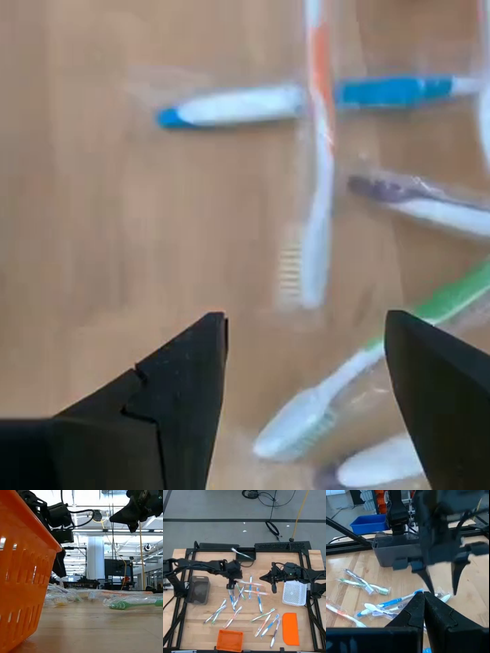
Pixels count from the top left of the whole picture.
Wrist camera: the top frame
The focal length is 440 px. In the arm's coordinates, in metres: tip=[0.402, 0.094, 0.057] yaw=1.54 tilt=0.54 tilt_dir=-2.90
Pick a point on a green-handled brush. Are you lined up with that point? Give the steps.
Green-handled brush: at (463, 285)
Going straight down, the gripper lands at: (314, 326)
Offset right in the picture ≈ 0.054 m
Offset up in the picture ≈ 0.014 m
Picture right, in the arm's axes = (cos(yaw), sin(yaw)) = (cos(1.54), sin(1.54)) = (0.031, 1.000)
Picture up, in the arm's axes = (-sin(yaw), cos(yaw)) = (-1.000, 0.031)
Move = offset right · picture right + offset up · picture up = 0.054 · (0.031, 1.000) + 0.014 · (-1.000, 0.031) = (-0.012, 0.054) m
Target = tip + move = (0.402, 0.094) + (-0.012, 0.054) = (0.390, 0.148) m
Distance to move = √((-0.012)² + 0.054²) = 0.055 m
Lined up (within 0.02 m)? 0.055 ≥ 0.02, so no
